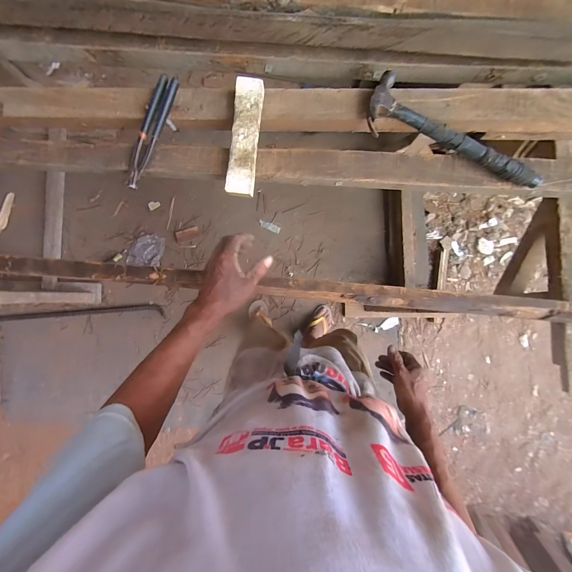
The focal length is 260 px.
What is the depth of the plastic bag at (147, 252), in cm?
131.1
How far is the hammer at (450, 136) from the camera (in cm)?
47.1
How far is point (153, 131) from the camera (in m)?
0.484
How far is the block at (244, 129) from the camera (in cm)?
47.3
